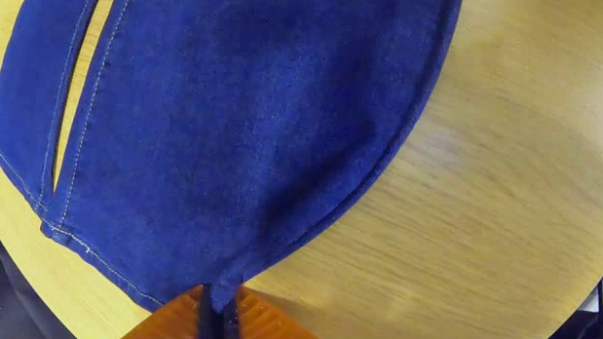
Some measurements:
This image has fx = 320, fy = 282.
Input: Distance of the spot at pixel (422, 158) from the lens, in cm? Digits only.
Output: 10.1
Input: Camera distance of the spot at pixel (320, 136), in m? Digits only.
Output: 0.111
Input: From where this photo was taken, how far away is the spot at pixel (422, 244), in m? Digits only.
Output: 0.105
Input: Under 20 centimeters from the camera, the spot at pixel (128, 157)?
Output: yes
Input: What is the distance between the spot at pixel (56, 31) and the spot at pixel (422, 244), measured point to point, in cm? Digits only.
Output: 26.8
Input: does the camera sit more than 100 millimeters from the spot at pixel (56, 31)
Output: yes
